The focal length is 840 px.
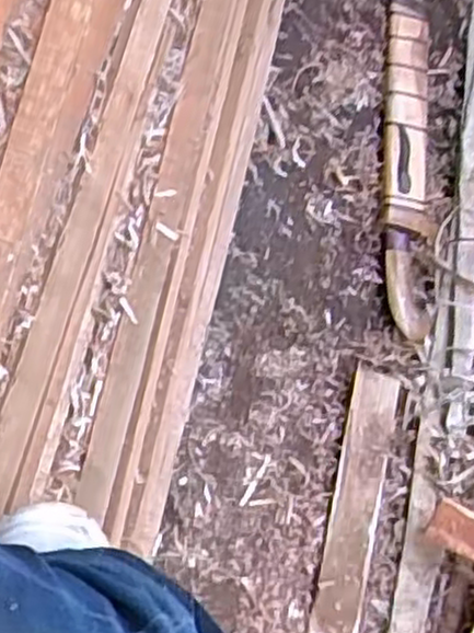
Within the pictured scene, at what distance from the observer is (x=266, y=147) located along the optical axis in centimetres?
101.7

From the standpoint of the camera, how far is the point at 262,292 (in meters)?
0.976

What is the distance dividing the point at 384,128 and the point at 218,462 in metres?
0.481

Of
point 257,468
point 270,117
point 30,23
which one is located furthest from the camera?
point 270,117

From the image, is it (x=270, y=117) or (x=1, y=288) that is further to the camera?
(x=270, y=117)

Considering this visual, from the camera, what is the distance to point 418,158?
1097 millimetres

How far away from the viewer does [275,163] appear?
1.013 m

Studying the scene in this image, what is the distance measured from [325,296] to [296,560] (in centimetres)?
31.5

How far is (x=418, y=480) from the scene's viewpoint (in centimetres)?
94.3

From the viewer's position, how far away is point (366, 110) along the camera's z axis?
109.9 centimetres

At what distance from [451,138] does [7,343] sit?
0.714 metres

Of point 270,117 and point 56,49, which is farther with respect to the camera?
point 270,117

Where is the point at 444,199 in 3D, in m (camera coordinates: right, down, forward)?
(0.264, -0.147, 1.087)

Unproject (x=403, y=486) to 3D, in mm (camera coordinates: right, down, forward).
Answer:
(189, 194, 948)

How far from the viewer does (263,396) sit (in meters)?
0.952

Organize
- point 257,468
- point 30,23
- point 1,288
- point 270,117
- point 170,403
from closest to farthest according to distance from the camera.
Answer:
point 1,288, point 30,23, point 170,403, point 257,468, point 270,117

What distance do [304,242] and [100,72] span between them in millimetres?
353

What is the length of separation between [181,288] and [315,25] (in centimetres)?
47.1

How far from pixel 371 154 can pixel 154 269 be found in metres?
0.432

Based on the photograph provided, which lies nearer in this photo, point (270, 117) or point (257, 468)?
point (257, 468)

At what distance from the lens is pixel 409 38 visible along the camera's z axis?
44.96 inches

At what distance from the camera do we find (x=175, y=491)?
0.873 meters

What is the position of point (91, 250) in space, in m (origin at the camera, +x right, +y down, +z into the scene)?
(-0.125, -0.056, 0.723)
